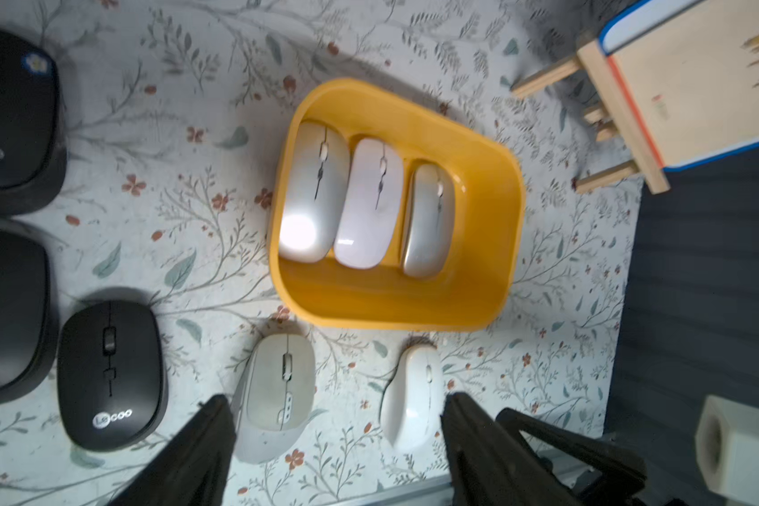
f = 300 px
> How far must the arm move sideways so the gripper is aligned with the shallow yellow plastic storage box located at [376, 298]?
Around 0.039 metres right.
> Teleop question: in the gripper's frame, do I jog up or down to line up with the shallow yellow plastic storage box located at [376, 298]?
Move down.
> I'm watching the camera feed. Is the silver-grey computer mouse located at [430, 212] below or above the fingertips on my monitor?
The silver-grey computer mouse located at [430, 212] appears above the fingertips in the image.
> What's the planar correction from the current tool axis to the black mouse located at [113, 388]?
The sideways and vertical offset from the gripper's axis to the black mouse located at [113, 388] is 0.140 metres left and 0.078 metres down.
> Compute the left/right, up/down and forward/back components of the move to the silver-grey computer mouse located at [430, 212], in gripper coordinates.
You'd move 0.092 metres right, 0.023 metres down and 0.207 metres forward.
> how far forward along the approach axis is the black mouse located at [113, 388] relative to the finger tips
Roughly 0.068 metres.
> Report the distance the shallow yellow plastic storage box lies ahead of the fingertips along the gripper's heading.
0.164 metres along the approach axis.
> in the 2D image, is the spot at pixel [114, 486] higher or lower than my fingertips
In the 2D image, the spot at pixel [114, 486] appears lower than the fingertips.
